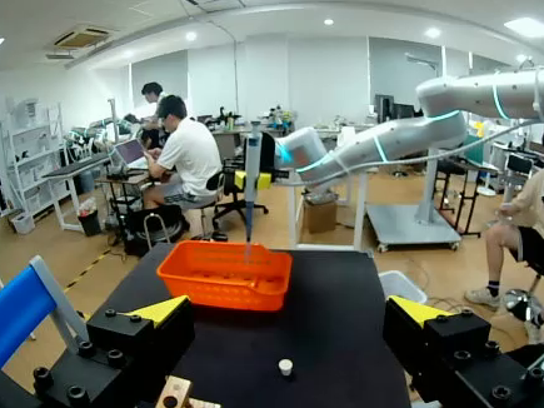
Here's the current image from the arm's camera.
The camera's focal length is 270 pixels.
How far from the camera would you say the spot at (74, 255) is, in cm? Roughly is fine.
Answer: 214 centimetres.
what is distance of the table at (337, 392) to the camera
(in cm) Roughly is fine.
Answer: 35 centimetres.
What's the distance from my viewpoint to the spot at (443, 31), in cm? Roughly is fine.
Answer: 304 centimetres.
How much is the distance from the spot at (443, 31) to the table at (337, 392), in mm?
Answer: 4984 millimetres.
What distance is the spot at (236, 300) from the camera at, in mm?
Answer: 537 millimetres.
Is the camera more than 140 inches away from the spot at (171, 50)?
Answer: Yes.
